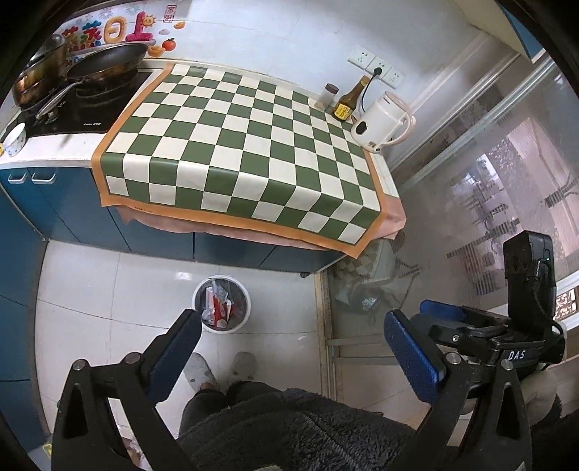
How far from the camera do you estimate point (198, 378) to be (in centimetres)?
82.4

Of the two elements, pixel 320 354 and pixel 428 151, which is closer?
pixel 428 151

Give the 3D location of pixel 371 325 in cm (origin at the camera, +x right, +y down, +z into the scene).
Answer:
(38.7, 39.4, 97.9)

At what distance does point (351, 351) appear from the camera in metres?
1.089

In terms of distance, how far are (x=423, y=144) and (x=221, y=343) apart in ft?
4.340

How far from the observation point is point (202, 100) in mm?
556

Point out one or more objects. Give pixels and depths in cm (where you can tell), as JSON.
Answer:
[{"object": "sauce bottle", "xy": [349, 99], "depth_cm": 73.0}, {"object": "white trash bin", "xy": [222, 305], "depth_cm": 86.8}, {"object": "green-and-white checkered cloth", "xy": [246, 144], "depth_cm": 54.3}, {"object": "glass door", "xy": [488, 202]}, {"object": "spice jar", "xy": [327, 96], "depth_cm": 74.1}, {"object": "white kettle", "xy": [381, 121], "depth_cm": 67.2}]

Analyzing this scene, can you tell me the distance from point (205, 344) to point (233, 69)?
4.122 feet

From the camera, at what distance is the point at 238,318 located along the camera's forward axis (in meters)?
0.912

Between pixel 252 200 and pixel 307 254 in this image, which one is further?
pixel 307 254

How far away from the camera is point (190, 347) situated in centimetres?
9.4

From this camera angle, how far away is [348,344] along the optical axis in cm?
104.6

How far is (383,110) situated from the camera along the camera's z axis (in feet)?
2.107

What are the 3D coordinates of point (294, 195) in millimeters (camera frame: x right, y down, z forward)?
(7, -129, 570)

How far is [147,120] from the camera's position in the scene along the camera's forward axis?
44.4 cm

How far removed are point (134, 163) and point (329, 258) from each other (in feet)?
2.976

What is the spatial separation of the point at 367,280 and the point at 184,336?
107.1 centimetres

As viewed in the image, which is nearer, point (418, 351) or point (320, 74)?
point (418, 351)
